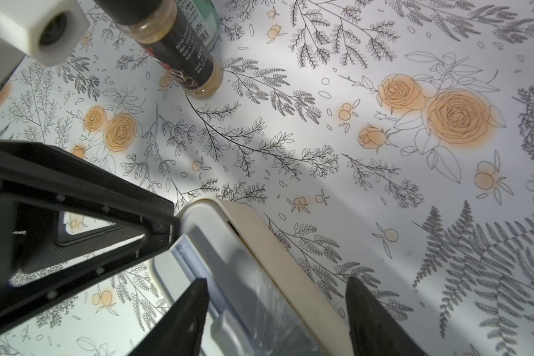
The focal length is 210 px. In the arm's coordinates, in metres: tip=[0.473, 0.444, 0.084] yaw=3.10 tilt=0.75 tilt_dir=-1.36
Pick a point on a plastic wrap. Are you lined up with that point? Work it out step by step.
Plastic wrap: at (267, 311)
Where the gripper would land if lowered straight down: (276, 287)
Gap right in the picture ≈ -0.004 m
Gap up in the picture ≈ -0.009 m
Picture right, in the arm's axes = (cos(yaw), sin(yaw)) = (cos(3.10), sin(3.10)) = (-0.999, 0.042)
Picture up, in the arm's axes = (-sin(yaw), cos(yaw)) = (-0.042, -0.999)
Move = gap right · picture right + gap up · picture up = -0.004 · (-0.999, 0.042) + (-0.009) · (-0.042, -0.999) = (0.004, 0.009) m
Goal = tip + move = (0.473, 0.444) + (0.004, 0.009) = (0.477, 0.453) m
Distance to move = √(0.004² + 0.009²) = 0.010 m
Lined up (within 0.02 m)? 0.010 < 0.02, so yes
